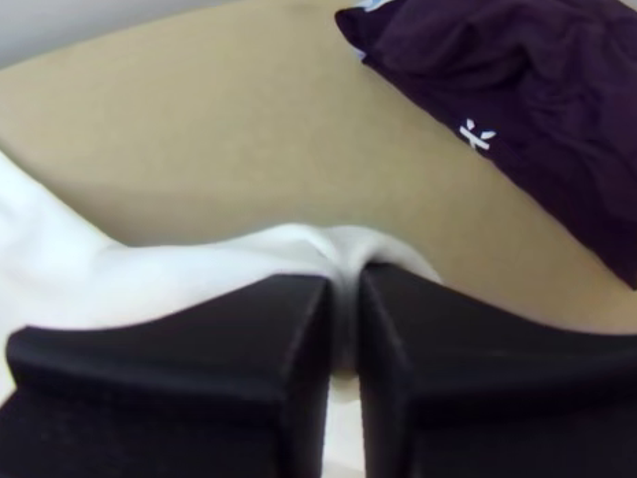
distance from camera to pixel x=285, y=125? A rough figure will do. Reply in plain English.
Pixel x=285, y=125 has a depth from the camera of 38 cm.

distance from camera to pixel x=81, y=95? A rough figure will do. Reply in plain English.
Pixel x=81, y=95 has a depth from the camera of 44 cm.

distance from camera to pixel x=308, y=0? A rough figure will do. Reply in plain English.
Pixel x=308, y=0 has a depth from the camera of 45 cm.

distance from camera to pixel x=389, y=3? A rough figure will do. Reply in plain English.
Pixel x=389, y=3 has a depth from the camera of 33 cm.

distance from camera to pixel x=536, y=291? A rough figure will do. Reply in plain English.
Pixel x=536, y=291 has a depth from the camera of 28 cm.

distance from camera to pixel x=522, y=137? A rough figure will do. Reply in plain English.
Pixel x=522, y=137 has a depth from the camera of 28 cm.

